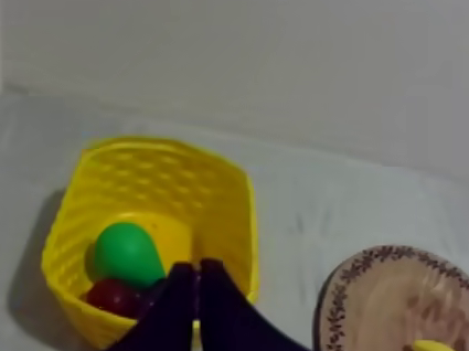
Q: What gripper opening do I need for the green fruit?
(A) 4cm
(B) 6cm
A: (B)
